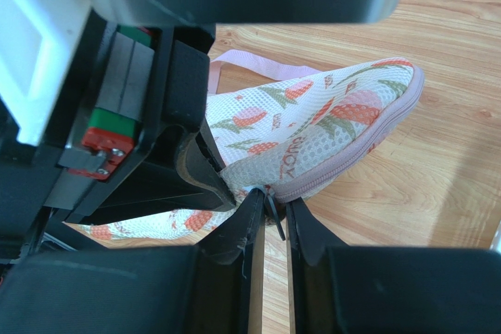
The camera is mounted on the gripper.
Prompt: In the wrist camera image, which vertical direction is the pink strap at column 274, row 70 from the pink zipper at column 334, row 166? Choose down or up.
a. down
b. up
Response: b. up

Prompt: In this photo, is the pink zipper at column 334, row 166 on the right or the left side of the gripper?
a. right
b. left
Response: a. right

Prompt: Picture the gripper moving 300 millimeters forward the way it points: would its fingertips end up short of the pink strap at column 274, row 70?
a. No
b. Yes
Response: a. No

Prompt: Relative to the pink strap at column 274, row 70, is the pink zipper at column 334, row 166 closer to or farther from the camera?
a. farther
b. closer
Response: b. closer

